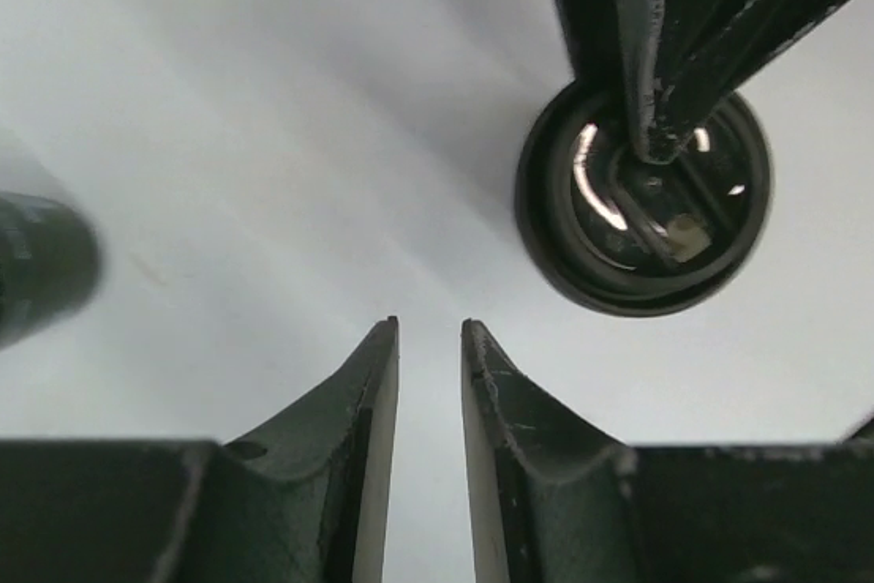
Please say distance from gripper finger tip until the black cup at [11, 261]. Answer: The fingertips are 20.4 centimeters from the black cup at [11, 261].
